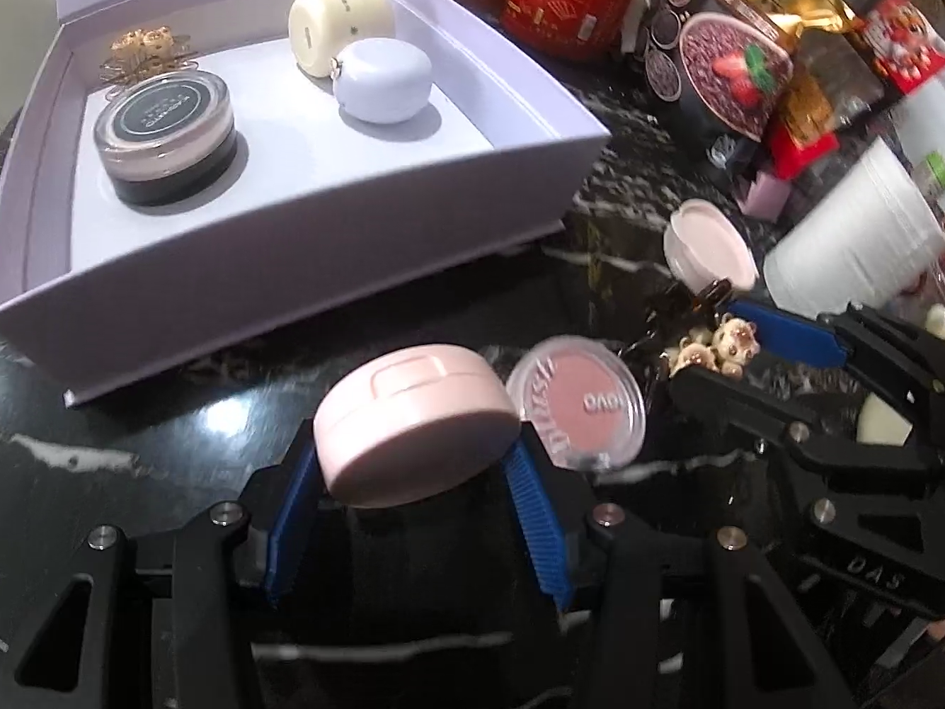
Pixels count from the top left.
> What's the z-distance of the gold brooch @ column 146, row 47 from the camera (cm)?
16.9
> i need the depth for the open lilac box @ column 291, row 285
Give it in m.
0.134
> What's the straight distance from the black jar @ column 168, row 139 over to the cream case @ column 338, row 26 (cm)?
10.7
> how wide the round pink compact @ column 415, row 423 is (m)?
0.045
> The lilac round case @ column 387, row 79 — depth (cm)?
18.0
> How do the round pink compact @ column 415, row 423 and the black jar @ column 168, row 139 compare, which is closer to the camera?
round pink compact
